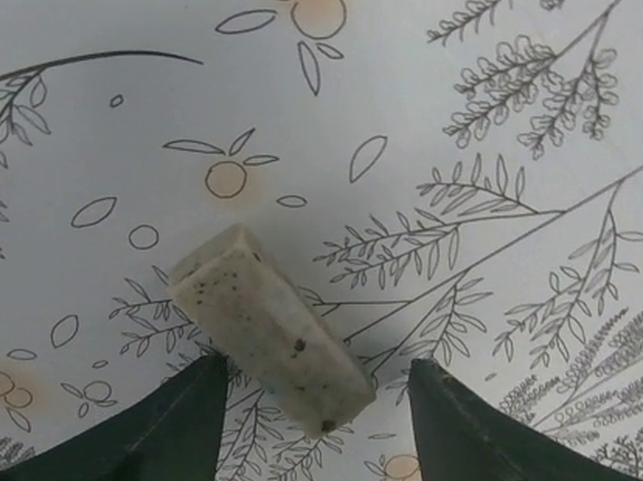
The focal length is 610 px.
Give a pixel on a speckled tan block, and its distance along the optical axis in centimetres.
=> (x=272, y=325), 13 centimetres
